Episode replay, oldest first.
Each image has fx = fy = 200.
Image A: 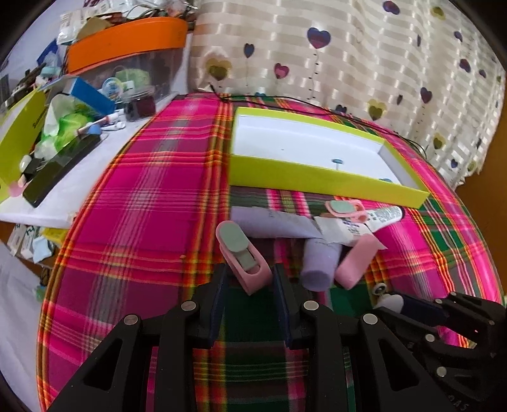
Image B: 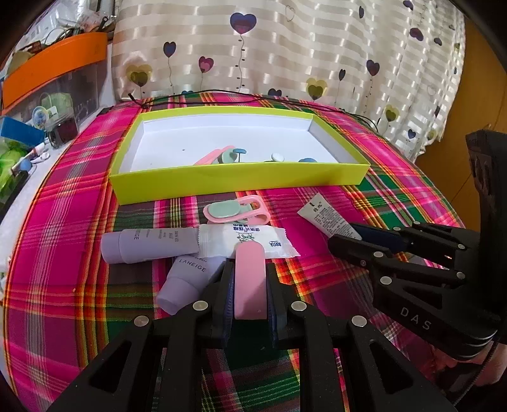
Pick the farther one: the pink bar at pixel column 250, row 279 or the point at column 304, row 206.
The point at column 304, row 206 is deeper.
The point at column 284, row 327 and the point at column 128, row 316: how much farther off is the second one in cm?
By about 2.7 cm.
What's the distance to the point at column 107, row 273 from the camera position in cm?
Somewhere near 11.2 cm.
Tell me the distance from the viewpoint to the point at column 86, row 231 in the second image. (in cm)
Estimated at 12.8 cm.
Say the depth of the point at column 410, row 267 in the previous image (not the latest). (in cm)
Its depth is about 15.0 cm.
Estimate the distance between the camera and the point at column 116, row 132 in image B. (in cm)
Around 24.4 cm.
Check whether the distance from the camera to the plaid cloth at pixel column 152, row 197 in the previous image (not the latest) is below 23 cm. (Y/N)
Y
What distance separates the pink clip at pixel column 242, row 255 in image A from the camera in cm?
The camera is 12.2 cm from the pink clip at pixel column 242, row 255 in image A.
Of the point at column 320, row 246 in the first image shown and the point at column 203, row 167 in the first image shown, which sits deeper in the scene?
The farther one is the point at column 203, row 167 in the first image shown.
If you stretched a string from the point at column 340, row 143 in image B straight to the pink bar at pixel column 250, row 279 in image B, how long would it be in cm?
About 24.2 cm, straight-line.
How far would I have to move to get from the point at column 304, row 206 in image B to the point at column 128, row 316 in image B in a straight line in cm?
Close to 17.6 cm.
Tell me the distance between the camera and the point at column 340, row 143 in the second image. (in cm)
25.1 cm.
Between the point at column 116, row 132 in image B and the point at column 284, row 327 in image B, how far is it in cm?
About 34.9 cm.
